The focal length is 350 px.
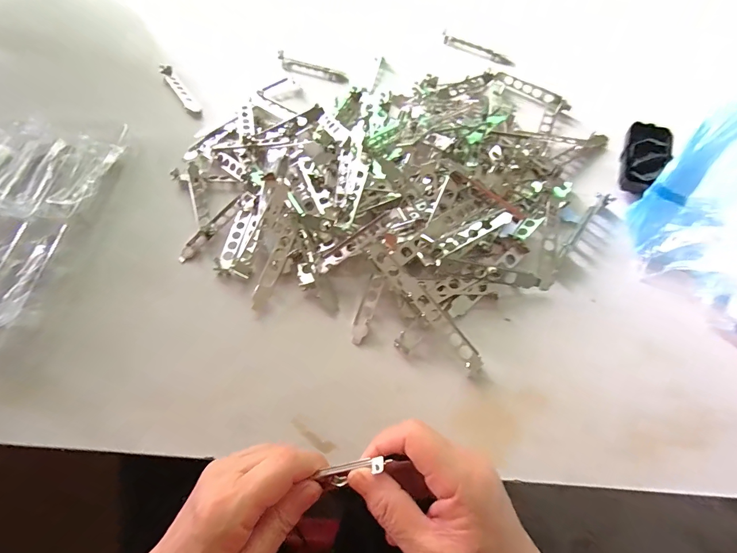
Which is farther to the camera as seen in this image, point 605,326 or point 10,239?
point 10,239

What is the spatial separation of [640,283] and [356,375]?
0.33 meters

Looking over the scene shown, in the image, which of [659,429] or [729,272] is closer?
[659,429]

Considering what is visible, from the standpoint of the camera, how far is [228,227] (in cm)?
43.9

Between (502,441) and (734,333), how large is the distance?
261mm

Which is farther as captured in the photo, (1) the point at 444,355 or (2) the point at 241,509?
(1) the point at 444,355

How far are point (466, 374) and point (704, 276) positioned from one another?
28.2 cm

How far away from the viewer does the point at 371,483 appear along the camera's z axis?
0.23 metres

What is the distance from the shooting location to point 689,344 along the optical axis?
35.6 cm

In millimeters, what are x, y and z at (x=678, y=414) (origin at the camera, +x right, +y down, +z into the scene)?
(291, 129, 331)

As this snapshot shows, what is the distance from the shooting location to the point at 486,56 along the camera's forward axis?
572 millimetres

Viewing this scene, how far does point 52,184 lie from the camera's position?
448mm

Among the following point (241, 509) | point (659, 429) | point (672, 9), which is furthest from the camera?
point (672, 9)

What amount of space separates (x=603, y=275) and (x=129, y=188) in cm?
61.0

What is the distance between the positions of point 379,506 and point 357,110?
1.555 ft

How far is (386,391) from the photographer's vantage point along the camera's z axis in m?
0.36

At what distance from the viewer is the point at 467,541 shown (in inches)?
7.93

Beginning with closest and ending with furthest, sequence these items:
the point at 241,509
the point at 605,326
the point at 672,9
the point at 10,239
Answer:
the point at 241,509
the point at 605,326
the point at 10,239
the point at 672,9

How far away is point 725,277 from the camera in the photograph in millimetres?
373

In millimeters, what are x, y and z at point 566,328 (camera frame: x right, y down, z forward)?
(211, 55, 375)

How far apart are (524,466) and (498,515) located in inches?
5.24

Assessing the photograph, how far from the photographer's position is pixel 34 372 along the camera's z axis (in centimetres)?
38.5

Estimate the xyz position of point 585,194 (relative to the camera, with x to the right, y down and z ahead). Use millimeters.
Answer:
(274, -104, 444)
